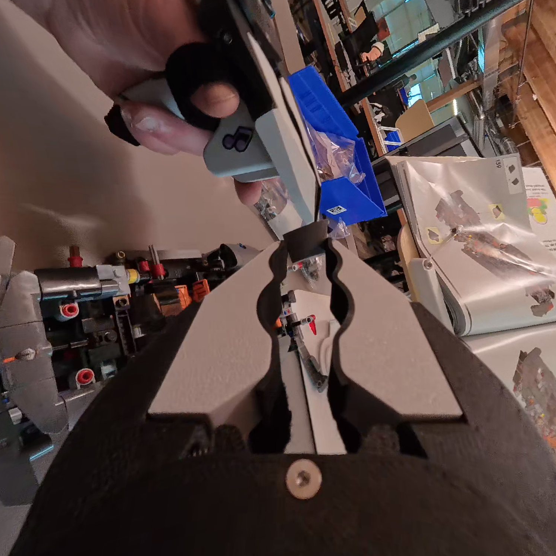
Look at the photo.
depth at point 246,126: 175 mm
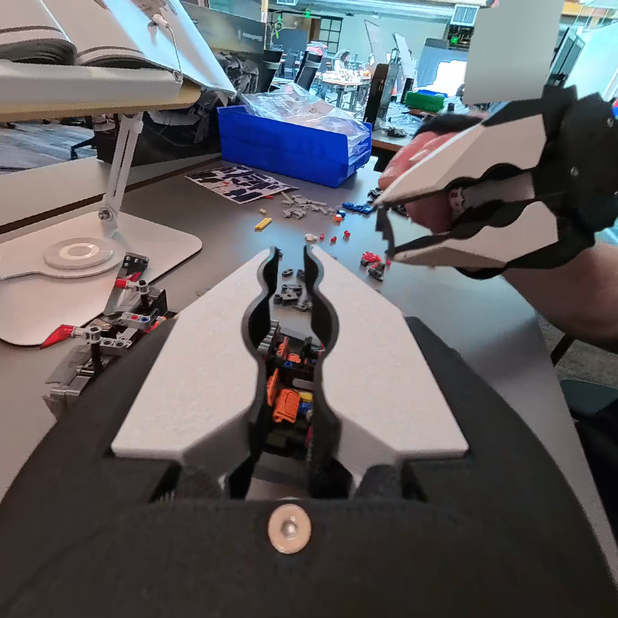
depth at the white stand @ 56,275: 314 mm
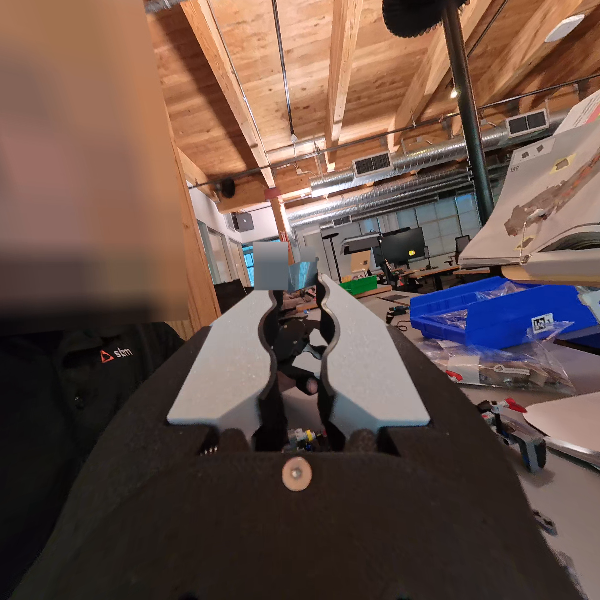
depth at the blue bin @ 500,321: 456 mm
